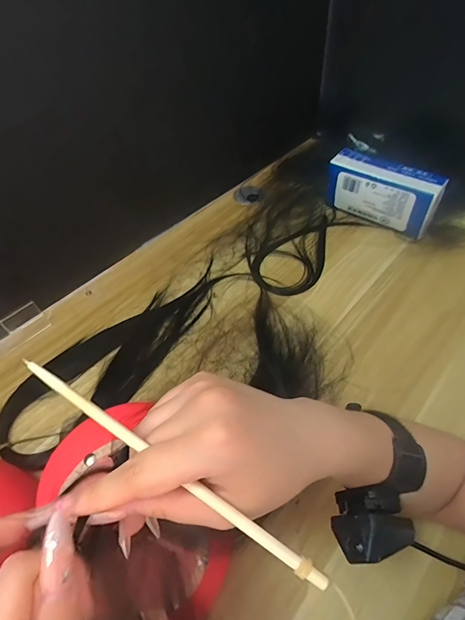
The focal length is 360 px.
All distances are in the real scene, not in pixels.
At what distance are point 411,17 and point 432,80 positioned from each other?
0.275 ft

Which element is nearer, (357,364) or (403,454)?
(403,454)

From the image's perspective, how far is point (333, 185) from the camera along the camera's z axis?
0.643m

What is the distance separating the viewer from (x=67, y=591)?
15.2 cm

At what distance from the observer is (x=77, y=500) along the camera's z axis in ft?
0.560

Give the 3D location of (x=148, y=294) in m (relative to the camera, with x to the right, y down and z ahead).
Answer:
(-0.128, -0.022, 0.557)

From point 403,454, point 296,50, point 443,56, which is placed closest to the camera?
point 403,454

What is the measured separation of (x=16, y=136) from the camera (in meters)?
0.878

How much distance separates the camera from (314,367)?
46.8 cm

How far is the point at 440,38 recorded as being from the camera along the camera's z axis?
390mm

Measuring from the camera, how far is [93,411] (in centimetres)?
18.3

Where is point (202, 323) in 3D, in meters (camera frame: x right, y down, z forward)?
(-0.044, 0.020, 0.527)

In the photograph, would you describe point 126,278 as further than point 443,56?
Yes

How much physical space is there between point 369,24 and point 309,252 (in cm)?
37.2

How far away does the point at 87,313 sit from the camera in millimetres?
542

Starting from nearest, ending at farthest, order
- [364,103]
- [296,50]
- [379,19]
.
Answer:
[379,19] → [364,103] → [296,50]

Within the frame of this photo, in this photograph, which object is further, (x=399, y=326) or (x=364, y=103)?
(x=364, y=103)

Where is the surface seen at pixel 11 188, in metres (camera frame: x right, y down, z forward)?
(-0.540, -0.296, 0.900)

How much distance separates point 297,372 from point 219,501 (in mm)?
308

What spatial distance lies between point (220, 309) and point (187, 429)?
376 millimetres

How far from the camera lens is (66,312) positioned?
0.551m

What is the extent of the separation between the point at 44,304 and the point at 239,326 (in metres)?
0.628

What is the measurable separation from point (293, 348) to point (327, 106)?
62.0 centimetres
